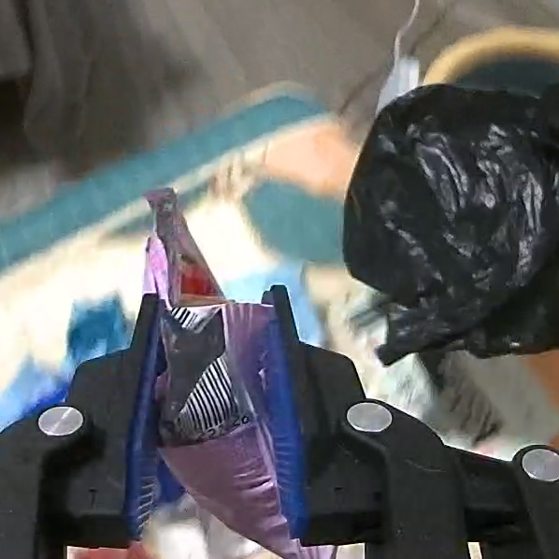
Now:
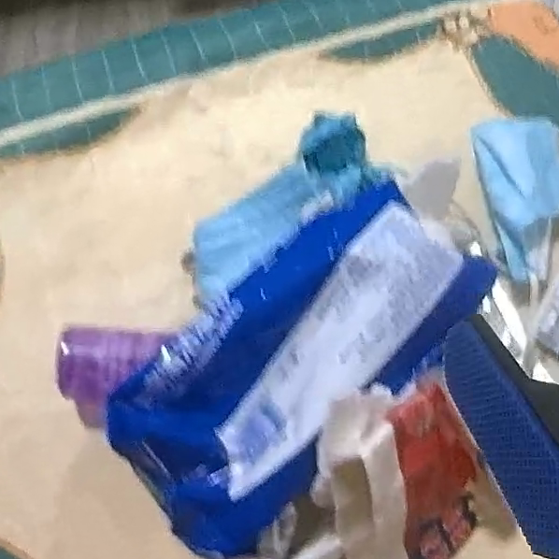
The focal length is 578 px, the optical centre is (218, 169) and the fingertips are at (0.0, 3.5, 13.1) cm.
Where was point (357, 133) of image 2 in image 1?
[109, 313]
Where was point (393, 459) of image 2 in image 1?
out of view
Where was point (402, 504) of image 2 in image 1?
out of view
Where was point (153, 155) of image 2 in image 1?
out of view
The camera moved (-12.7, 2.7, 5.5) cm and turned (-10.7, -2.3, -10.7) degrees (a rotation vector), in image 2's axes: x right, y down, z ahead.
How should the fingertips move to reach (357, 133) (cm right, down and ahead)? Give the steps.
Same point in image 1: (109, 313)
Lens distortion: small
Without the rotation = (109, 313) rotated by (10.7, 2.3, 10.7) degrees = (121, 183)
Disparity in x = 121 - 357 = -236 px
Pixels from centre = 121 - 218 = -97 px
Depth = (focal length · move right - pixels from centre · move ahead) / disparity = (578 · (-12.7) - (-97) · 5.5) / (-236) = (-7340.6 - (-533.5)) / (-236) = -6807.1 / (-236) = 28.8 cm
Right of the camera = (x - centre x) · depth / focal length = (357 - 218) · 28.8 / 578 = 6.9 cm
Down from the camera = (y - centre y) · depth / focal length = (133 - 169) · 28.8 / 578 = -1.8 cm
From the fingertips = (right, down, depth) - fingertips = (6.9, -1.8, 28.8) - (0.0, 3.5, 13.1) = (6.9, -5.3, 15.7) cm
If I closed now, would that point be between the fingertips? no
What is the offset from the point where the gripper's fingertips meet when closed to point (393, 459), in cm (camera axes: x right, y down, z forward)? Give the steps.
Same point in image 1: out of view, so can't triangulate
Depth ≈ 15.4 cm
Right of the camera ≈ 5.3 cm
Down from the camera ≈ 8.8 cm
From the fingertips = (right, down, depth) - fingertips = (5.3, 8.8, 15.4) - (0.0, 3.5, 13.1) = (5.3, 5.3, 2.3) cm
If I closed now, would that point be between the fingertips? no
